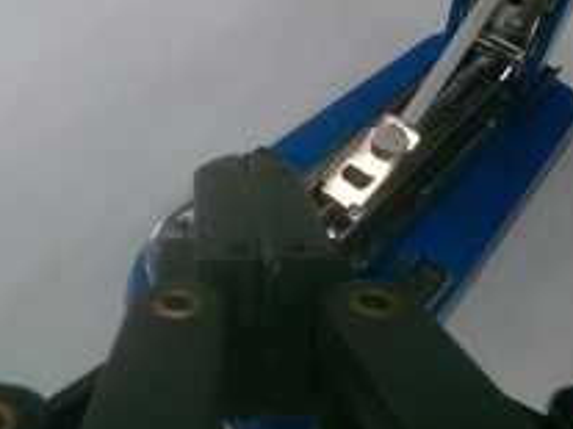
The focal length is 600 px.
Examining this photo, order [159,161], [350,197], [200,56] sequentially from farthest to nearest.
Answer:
[200,56] → [159,161] → [350,197]

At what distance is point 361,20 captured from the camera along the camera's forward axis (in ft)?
0.68

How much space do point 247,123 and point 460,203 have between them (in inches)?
2.41

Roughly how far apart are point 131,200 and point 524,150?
102 millimetres

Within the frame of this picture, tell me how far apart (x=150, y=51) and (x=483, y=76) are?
0.10 meters

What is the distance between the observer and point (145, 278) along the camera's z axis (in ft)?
0.40

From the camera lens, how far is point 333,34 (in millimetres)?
203

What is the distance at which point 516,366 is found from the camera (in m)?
0.14

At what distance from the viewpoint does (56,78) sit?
0.571ft

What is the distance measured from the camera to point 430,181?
139 millimetres

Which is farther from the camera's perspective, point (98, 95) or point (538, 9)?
point (98, 95)

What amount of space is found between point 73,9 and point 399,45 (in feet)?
0.37

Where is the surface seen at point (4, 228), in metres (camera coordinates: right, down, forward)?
(-0.070, 0.004, 0.140)

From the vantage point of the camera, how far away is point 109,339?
0.422ft

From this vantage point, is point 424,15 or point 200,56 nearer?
point 200,56

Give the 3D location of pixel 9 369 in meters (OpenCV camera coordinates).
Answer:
(-0.058, 0.033, 0.121)

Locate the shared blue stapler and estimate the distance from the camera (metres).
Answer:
(483, 142), 0.154 metres

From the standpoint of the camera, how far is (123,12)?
19.7 cm
